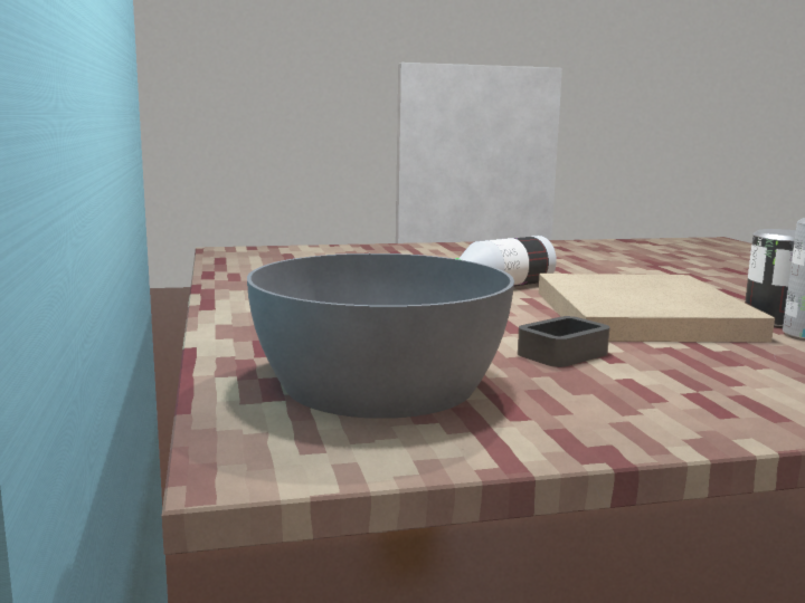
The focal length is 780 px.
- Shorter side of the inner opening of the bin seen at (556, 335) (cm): 4.4 cm
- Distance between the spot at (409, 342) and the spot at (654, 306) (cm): 42.6 cm
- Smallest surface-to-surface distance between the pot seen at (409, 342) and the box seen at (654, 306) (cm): 15.8 cm
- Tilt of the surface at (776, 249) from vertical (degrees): 0 degrees
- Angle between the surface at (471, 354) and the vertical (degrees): 17 degrees
